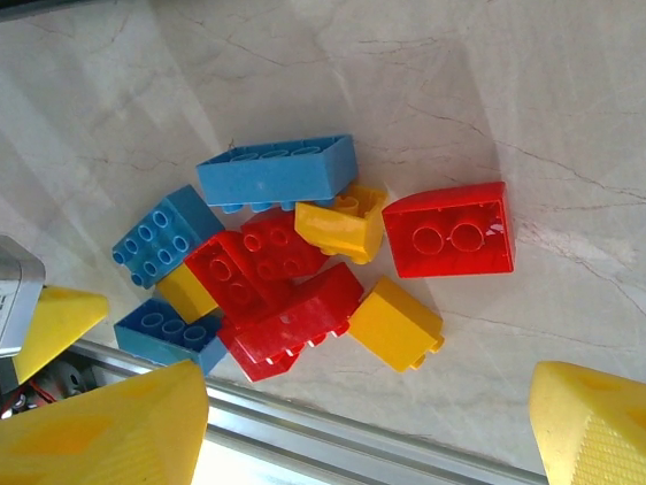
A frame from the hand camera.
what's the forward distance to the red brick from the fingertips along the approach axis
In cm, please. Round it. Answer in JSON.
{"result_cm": 9}
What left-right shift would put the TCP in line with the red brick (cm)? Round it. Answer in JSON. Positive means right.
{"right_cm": 3}
